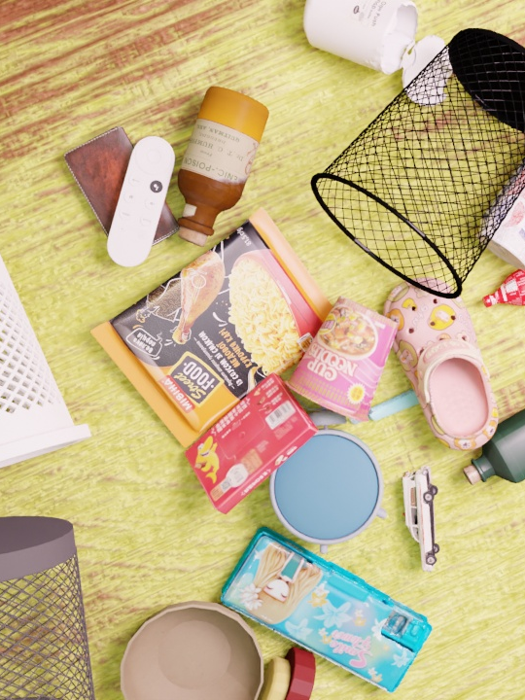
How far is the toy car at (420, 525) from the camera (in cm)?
100.0
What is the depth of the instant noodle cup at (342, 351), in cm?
93.5
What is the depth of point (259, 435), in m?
0.93
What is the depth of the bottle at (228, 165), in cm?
91.7
